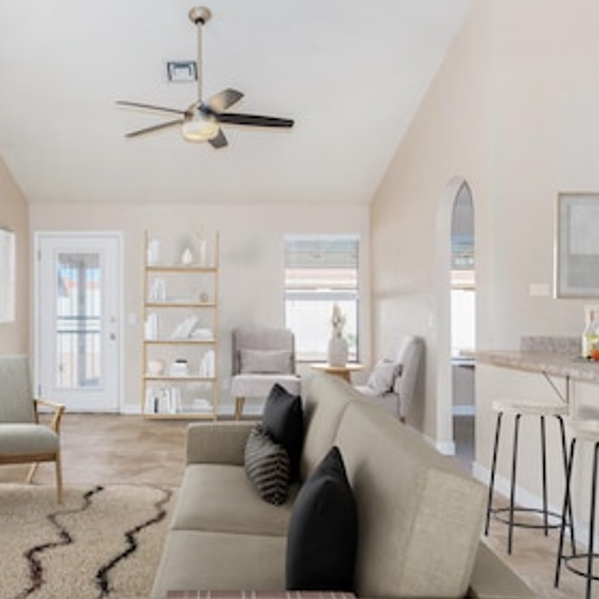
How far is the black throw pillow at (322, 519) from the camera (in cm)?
174.2
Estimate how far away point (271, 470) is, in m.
2.998
